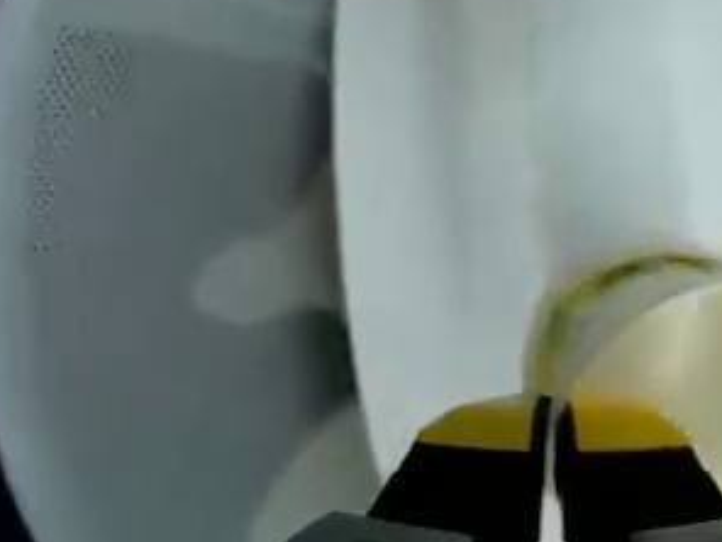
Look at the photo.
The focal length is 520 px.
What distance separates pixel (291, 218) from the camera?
28.1cm
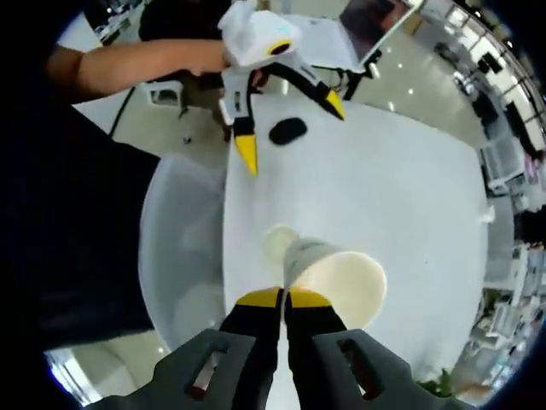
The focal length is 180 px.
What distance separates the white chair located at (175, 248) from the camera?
32.0cm
